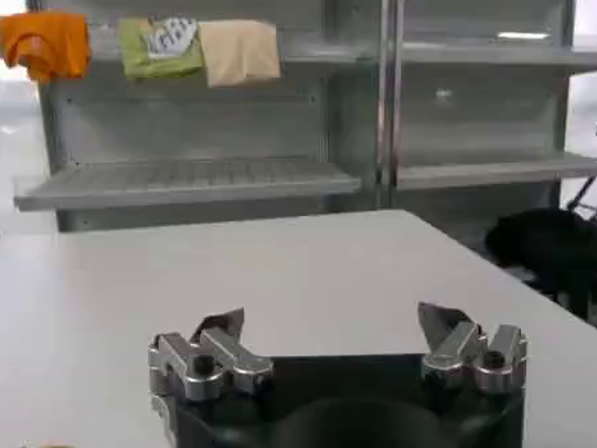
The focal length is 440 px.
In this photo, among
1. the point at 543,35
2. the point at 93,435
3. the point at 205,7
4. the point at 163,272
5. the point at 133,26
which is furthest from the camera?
the point at 543,35

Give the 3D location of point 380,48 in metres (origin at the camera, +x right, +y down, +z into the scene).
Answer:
(0.203, -0.431, 1.075)

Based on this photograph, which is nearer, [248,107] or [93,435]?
[93,435]

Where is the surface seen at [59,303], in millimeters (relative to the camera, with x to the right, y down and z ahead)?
(-234, 78, 445)

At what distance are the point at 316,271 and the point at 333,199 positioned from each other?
3.637 ft

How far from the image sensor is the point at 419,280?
474 mm

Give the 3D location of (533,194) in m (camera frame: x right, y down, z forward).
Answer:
(0.975, -0.124, 1.767)

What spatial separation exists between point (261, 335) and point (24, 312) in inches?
9.18

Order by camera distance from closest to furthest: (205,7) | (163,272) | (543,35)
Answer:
1. (163,272)
2. (205,7)
3. (543,35)

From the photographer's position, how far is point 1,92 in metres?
1.45

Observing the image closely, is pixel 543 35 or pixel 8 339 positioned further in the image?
pixel 543 35

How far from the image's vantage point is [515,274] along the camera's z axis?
1.44 meters

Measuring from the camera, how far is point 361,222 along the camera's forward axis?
0.69 m

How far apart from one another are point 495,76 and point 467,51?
50.3 centimetres

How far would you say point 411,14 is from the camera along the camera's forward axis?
1.55 meters

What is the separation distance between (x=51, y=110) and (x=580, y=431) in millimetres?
1588

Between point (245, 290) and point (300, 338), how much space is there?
109mm

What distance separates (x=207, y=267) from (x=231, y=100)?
1.09m

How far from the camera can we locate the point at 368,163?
1234 mm

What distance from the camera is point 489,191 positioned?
1718mm

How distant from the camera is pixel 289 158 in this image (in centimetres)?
158.1

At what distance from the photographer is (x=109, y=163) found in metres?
1.50

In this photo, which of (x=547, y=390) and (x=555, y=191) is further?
(x=555, y=191)
